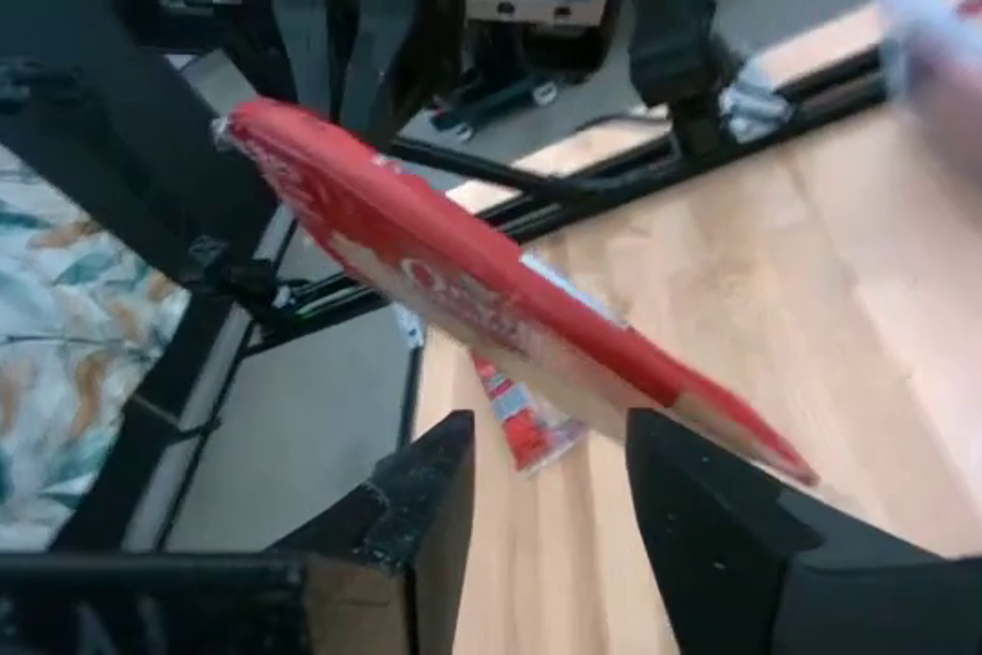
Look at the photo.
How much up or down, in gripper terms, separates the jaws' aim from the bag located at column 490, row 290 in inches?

0.7 inches up

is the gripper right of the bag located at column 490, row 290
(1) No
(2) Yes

2

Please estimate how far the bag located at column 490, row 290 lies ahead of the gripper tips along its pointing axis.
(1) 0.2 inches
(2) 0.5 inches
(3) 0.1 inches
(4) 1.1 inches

4

